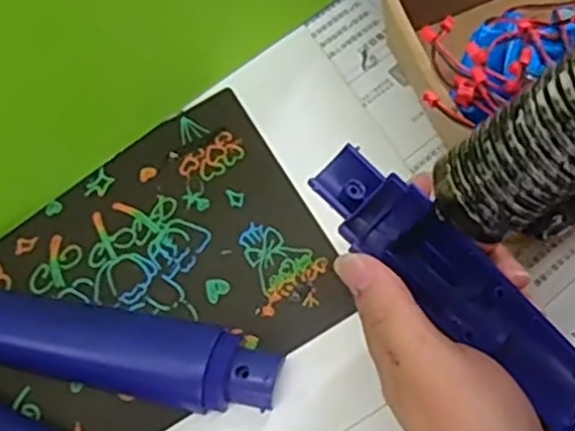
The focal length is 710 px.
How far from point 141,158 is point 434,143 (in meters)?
0.153

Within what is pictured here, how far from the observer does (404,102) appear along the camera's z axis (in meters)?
0.376

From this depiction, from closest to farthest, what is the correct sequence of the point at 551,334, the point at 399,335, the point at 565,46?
the point at 399,335, the point at 551,334, the point at 565,46

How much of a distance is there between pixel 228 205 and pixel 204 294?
0.048 m

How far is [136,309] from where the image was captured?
0.352 metres

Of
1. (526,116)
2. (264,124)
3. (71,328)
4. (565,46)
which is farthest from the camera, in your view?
(264,124)

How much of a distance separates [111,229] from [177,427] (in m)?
0.106

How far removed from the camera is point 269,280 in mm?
347

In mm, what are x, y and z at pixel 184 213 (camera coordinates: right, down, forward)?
(-51, -1, 370)

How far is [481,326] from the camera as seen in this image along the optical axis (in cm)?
28.0

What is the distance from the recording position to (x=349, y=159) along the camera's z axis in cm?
28.2

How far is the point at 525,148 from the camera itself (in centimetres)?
21.9

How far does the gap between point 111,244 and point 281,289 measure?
8.9 cm

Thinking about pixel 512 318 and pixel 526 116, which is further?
pixel 512 318

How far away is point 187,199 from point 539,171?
20.1 centimetres

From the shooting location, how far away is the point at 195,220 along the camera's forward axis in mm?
367

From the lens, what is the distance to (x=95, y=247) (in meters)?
0.370

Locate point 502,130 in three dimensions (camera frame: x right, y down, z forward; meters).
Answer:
(0.070, -0.028, 0.227)

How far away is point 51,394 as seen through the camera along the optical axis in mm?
347

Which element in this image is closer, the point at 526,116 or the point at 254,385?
the point at 526,116

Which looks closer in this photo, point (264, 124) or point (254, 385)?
point (254, 385)

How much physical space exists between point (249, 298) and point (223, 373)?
0.040 metres

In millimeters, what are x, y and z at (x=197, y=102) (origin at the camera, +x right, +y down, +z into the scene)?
(-47, -60, 393)
